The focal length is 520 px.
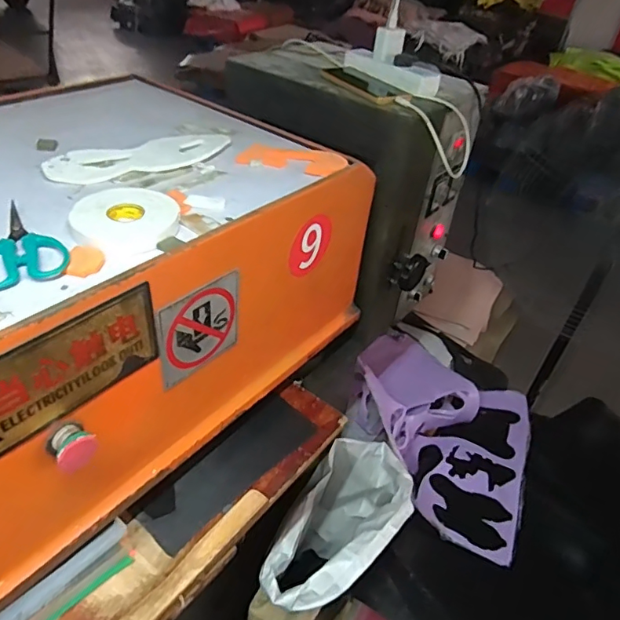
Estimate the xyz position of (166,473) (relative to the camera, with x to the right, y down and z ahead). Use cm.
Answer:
(-19.3, 22.1, 69.6)

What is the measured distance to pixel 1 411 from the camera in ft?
1.500

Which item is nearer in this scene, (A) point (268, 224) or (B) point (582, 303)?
(A) point (268, 224)

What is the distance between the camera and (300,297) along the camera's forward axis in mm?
818

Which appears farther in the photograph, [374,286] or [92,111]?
[374,286]

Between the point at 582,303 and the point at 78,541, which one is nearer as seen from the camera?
the point at 78,541

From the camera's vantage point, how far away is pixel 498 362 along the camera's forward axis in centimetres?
231.5

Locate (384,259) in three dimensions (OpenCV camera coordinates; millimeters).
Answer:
(137, -93, 949)

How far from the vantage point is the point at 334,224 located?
790mm

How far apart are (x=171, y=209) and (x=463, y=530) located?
1.062m

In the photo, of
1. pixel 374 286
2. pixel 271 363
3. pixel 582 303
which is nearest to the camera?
pixel 271 363

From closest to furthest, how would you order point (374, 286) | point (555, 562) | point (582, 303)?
point (374, 286) < point (555, 562) < point (582, 303)

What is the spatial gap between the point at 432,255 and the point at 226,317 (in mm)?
599

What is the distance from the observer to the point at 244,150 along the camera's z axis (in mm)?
780

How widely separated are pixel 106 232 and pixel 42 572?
39.4 centimetres

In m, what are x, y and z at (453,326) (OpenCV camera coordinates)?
(0.577, 0.068, 2.077)

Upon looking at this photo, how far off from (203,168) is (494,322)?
1795 mm

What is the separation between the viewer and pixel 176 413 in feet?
2.276

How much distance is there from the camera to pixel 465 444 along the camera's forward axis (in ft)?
4.587

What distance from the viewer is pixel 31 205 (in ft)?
2.000

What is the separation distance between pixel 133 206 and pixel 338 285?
0.401m

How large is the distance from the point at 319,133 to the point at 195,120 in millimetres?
207

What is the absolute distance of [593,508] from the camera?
4.210 ft
